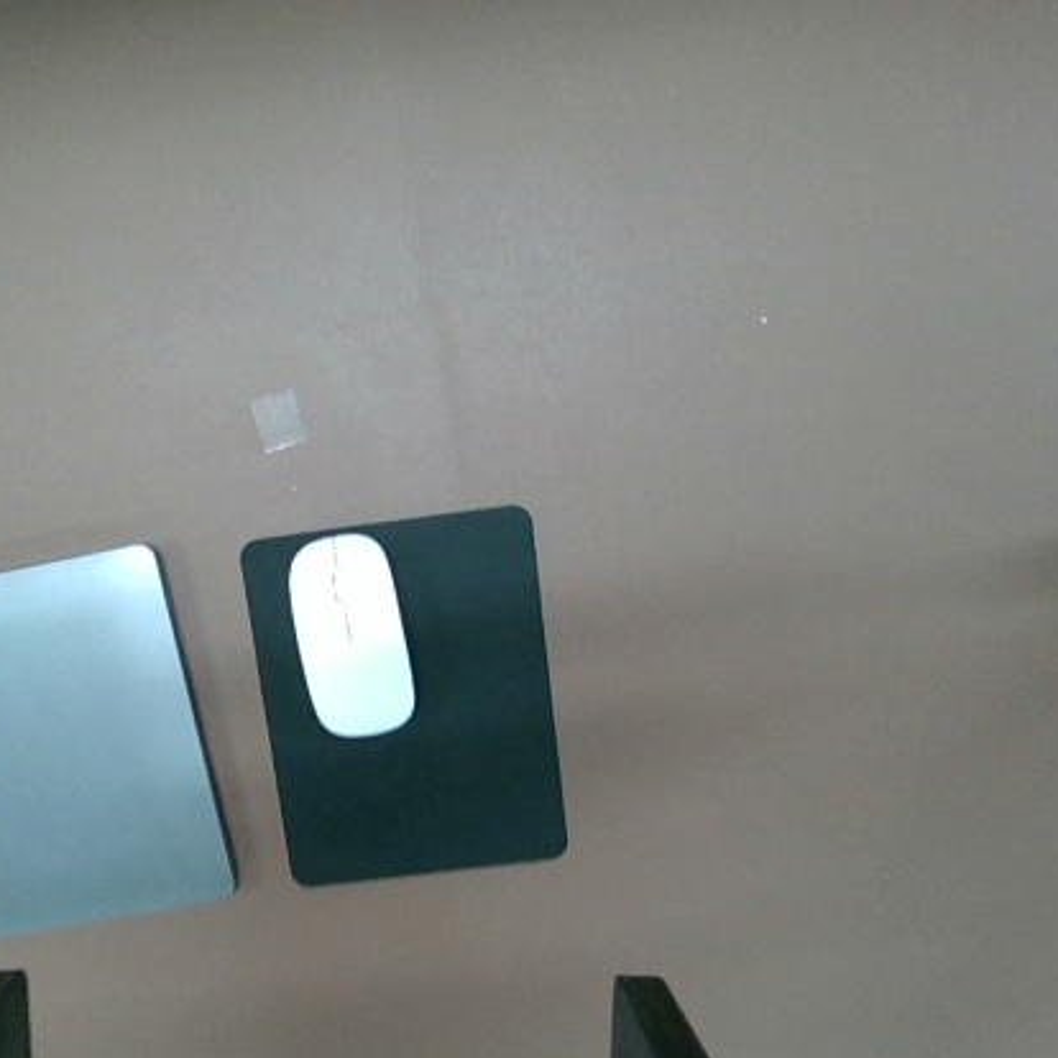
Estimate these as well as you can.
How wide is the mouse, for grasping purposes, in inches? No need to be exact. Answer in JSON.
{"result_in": 2}
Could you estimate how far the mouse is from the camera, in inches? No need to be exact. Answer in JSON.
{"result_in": 21}
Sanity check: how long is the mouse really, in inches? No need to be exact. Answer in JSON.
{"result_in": 4}
